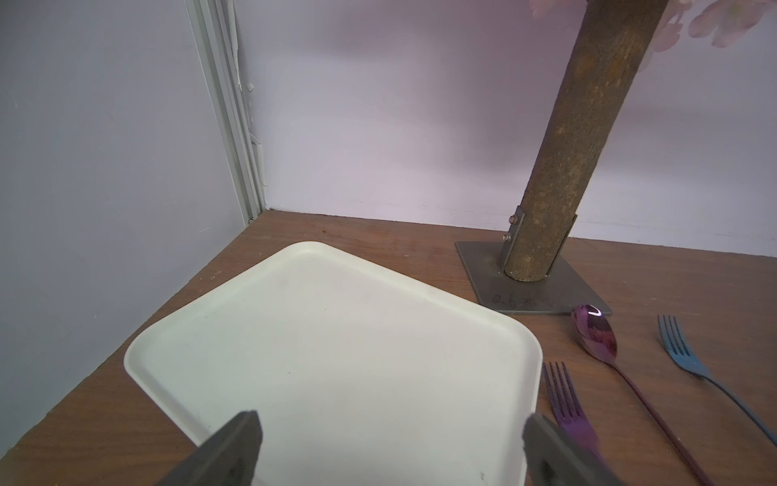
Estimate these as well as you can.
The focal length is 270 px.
- the spoon L/R of the jaws: right
- the fork at (678, 348) distance from fingertips (m): 0.350
- remaining TCP advance to the spoon (m): 0.161
- the white tray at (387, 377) from gripper fingertips (m): 0.156
